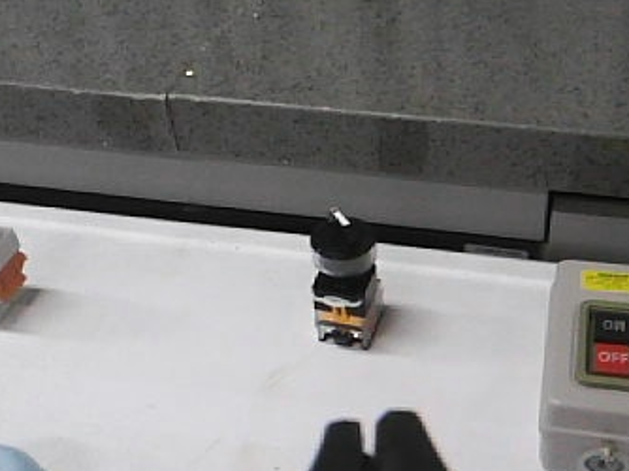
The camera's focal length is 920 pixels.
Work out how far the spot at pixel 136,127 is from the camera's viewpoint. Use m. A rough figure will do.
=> Looks like 0.56 m.
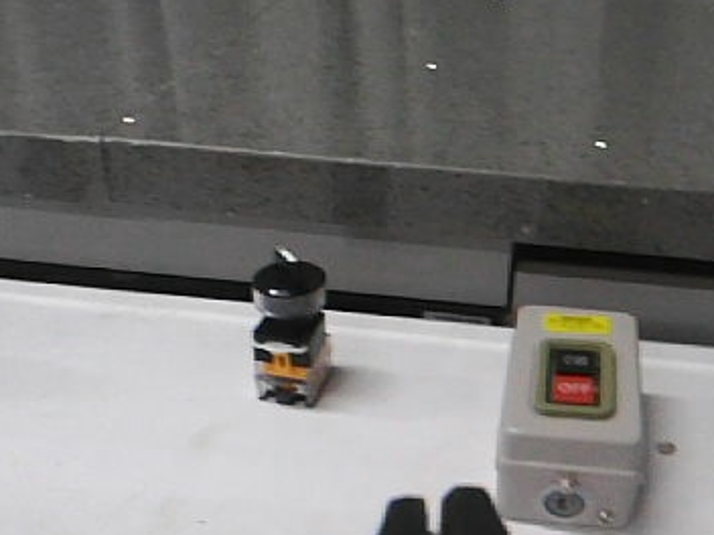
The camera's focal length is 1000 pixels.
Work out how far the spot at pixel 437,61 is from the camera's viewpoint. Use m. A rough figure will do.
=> Looks like 0.66 m.
